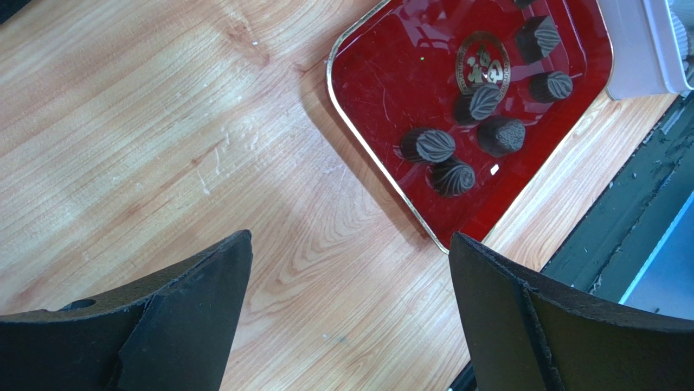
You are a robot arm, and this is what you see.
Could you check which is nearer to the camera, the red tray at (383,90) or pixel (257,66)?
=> pixel (257,66)
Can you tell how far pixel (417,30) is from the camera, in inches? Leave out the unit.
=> 9.0
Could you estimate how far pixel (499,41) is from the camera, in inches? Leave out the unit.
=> 10.3
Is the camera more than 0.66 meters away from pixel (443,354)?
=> no
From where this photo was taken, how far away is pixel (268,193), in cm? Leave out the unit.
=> 19.8
